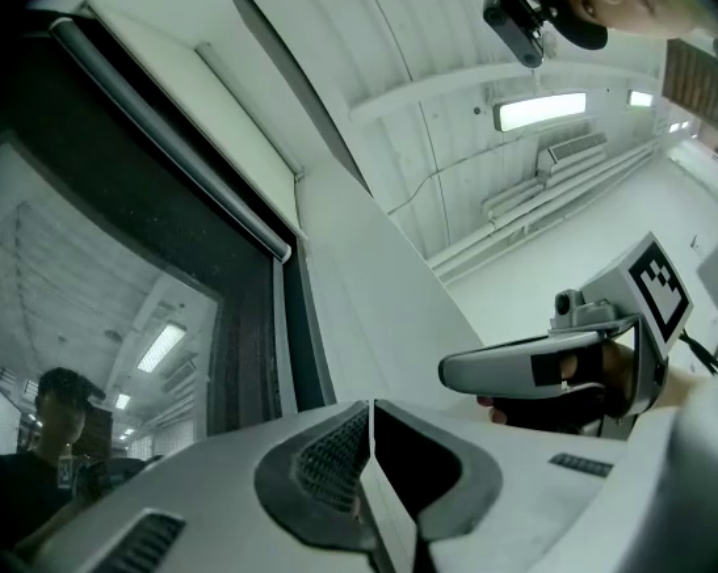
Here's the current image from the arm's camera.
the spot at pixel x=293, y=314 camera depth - 1.2 ft
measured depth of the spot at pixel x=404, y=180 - 4.0 ft
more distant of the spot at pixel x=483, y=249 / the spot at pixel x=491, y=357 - The spot at pixel x=483, y=249
